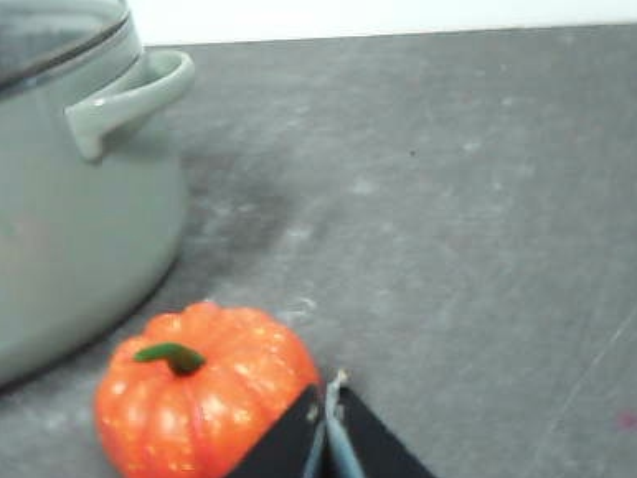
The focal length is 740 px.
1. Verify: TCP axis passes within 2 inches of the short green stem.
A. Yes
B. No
B
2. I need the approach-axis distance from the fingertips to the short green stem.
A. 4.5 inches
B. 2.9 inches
A
